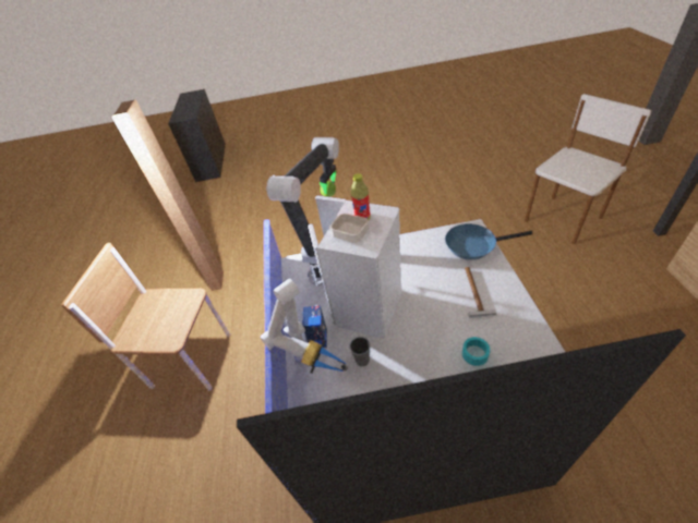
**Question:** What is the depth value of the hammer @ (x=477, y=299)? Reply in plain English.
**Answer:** From the look of it, the hammer @ (x=477, y=299) is 5.5ft from the camera.

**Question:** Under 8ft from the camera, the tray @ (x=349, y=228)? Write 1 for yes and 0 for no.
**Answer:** 1

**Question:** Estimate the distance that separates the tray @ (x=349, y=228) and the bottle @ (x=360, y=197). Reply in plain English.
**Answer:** Taking depth into account, the tray @ (x=349, y=228) and the bottle @ (x=360, y=197) are 0.4ft apart.

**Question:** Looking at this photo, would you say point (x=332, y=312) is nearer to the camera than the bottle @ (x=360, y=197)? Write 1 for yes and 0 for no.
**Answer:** 0

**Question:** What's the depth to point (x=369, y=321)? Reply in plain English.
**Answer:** The range from the camera to point (x=369, y=321) is 5.2ft.

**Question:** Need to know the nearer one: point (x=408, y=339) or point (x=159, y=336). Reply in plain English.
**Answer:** Depth-wise, of point (x=408, y=339) and point (x=159, y=336), the nearer is point (x=408, y=339).

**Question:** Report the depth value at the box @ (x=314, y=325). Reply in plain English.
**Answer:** The distance between the lens and the box @ (x=314, y=325) is 5.0ft.

